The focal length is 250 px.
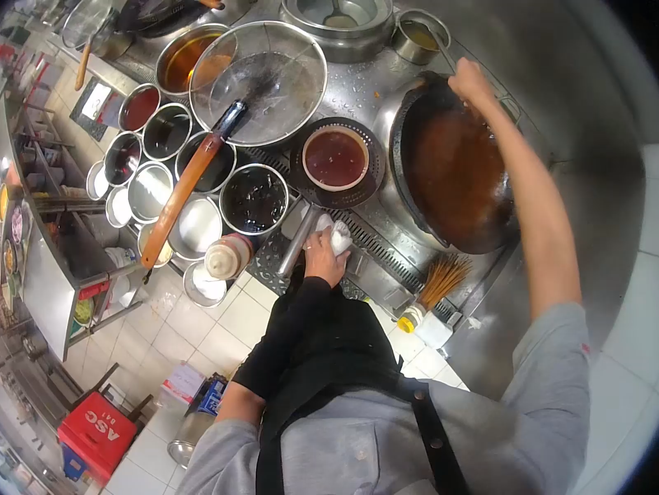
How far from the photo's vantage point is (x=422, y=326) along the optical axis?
0.73m

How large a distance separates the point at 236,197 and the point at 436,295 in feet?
2.01

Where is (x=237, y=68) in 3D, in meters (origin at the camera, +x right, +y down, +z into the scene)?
(-0.199, -0.411, 0.442)

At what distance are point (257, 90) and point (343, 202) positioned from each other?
0.36m

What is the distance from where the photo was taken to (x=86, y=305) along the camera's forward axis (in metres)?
0.86

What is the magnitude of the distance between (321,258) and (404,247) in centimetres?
31.0

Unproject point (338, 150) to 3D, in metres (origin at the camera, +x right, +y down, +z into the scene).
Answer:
(0.022, -0.219, 0.546)

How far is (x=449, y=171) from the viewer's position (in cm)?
60.8

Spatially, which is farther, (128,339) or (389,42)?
(128,339)

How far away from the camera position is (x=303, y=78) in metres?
0.46

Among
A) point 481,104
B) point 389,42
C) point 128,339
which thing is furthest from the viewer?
point 128,339

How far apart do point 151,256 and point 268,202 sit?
312 millimetres

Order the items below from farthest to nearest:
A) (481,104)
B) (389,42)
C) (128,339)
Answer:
(128,339) → (389,42) → (481,104)

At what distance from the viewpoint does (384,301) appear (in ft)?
2.29

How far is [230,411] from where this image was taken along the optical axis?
1.060 ft

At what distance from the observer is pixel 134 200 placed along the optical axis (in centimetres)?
51.4

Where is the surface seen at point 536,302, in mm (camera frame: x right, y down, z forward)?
(244, 61, 217)

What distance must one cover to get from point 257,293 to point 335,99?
1.19m

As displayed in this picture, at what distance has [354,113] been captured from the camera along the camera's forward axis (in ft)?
2.23

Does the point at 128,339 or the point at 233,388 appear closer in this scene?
the point at 233,388

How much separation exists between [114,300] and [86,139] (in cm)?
145.2

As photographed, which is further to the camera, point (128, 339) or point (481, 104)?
point (128, 339)

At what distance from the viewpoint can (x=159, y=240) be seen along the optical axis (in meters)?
0.47
